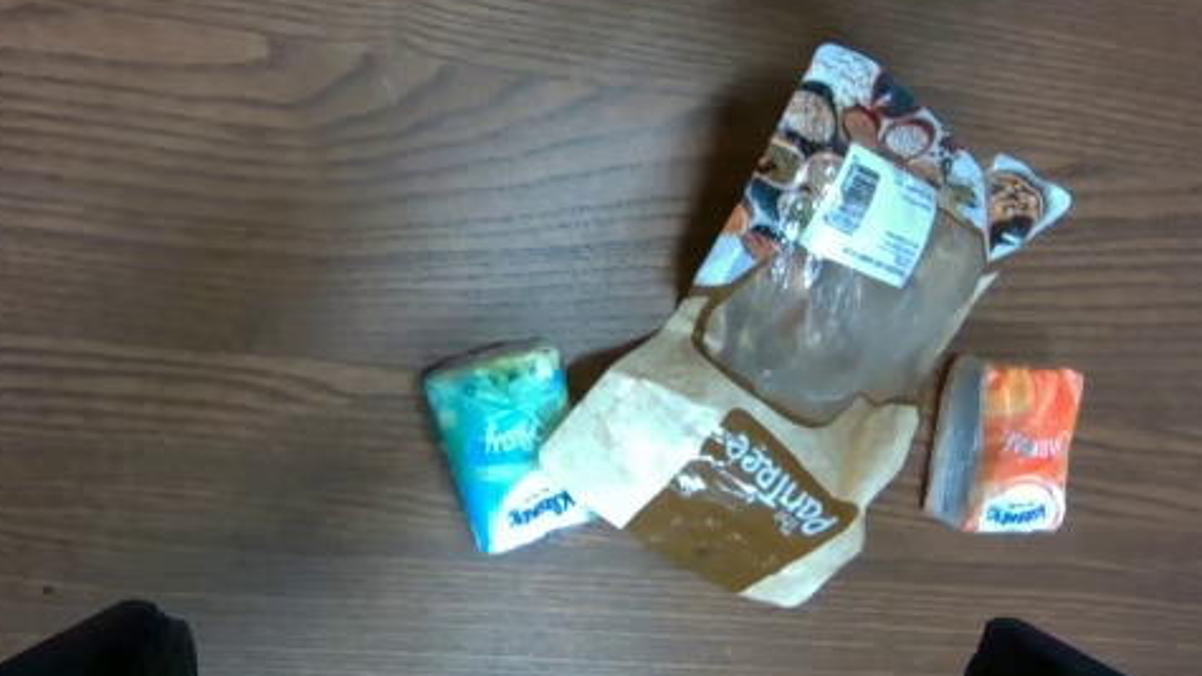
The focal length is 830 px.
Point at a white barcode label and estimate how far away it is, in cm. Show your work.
Pixel: (869, 224)
Opposite edges: (850, 266), (898, 171)
Apparent span = √((898 − 850)² + (266 − 171)²) = 106 px
Actual span ≈ 3.7 cm
Depth = focal length × actual span ÷ apparent span = 830 × 3.7 ÷ 106 = 29.0 cm
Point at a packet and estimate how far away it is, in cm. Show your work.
Pixel: (1005, 426)
Opposite edges: (990, 534), (1014, 368)
Apparent span = √((1014 − 990)² + (534 − 368)²) = 168 px
Actual span ≈ 7.2 cm
Depth = focal length × actual span ÷ apparent span = 830 × 7.2 ÷ 168 = 35.6 cm
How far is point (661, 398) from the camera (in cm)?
30.5
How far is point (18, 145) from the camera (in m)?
0.299
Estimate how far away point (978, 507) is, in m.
0.353
